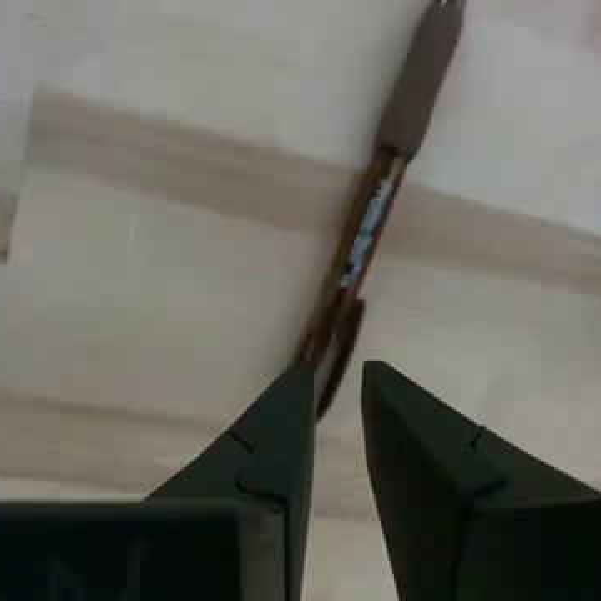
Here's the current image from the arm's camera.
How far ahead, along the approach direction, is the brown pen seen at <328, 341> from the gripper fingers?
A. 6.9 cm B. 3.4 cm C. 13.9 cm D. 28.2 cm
B
